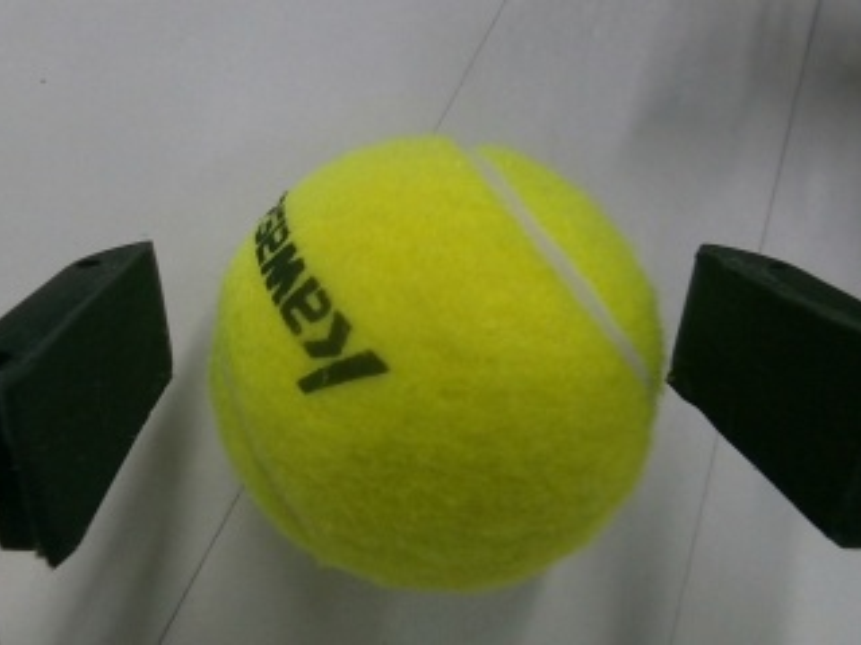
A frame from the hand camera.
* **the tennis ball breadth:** 0.054 meters
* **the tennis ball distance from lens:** 0.059 meters
